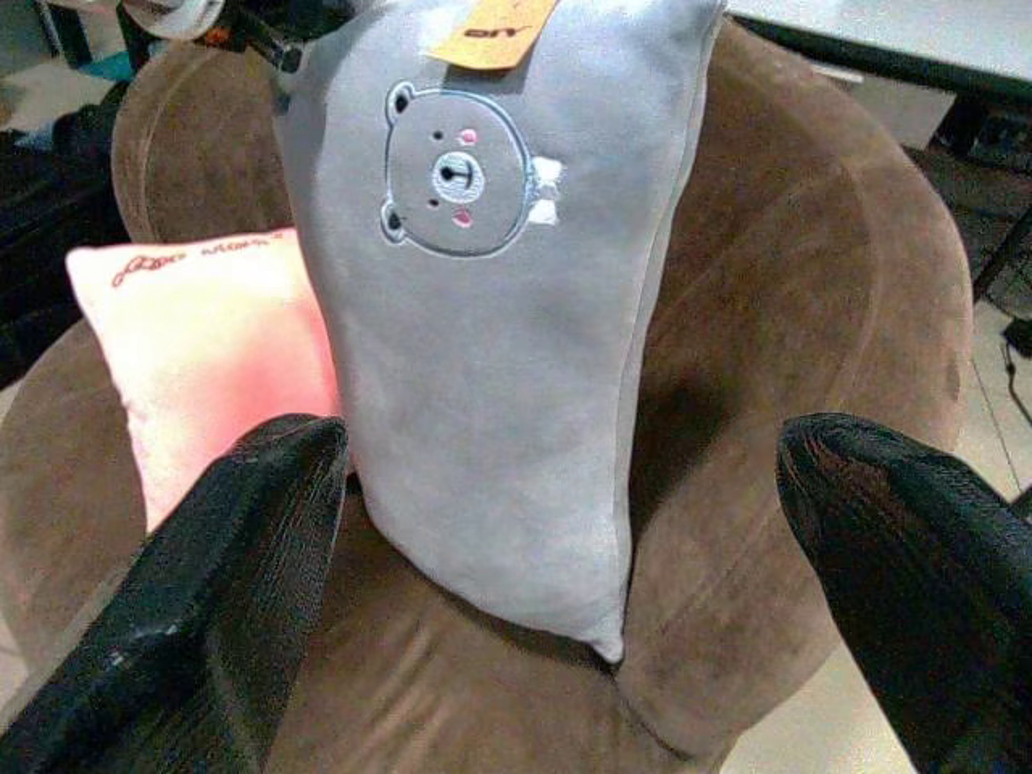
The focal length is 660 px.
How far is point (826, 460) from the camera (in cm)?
8.9
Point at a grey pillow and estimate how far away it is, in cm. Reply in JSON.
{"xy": [500, 307], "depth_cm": 32.5}
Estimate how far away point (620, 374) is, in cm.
35.0
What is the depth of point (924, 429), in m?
0.394
